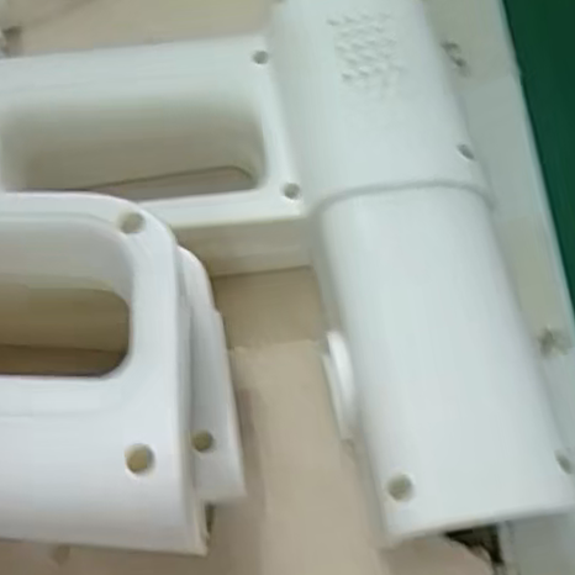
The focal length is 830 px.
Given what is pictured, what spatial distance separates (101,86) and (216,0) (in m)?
0.122

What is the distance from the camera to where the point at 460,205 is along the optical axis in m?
0.277

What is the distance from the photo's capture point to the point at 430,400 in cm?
30.5

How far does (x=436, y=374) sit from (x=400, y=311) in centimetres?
2.7

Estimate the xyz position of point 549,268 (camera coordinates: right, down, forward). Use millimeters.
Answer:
(98, -8, 318)

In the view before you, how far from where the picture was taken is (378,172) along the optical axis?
274 mm

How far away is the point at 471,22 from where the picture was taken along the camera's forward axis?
364 mm

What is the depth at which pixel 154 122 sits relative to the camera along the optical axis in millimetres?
310

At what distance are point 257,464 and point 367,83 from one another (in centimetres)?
14.2

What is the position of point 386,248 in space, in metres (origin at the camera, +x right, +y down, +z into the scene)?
(0.033, -0.014, 0.286)

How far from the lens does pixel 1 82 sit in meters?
0.300

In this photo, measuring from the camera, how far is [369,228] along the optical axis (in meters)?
0.281

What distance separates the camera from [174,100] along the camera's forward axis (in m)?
0.304

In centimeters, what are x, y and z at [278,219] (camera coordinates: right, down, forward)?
(-0.4, -2.4, 28.5)

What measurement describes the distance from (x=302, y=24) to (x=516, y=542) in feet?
0.646

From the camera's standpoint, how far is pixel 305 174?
0.287 meters
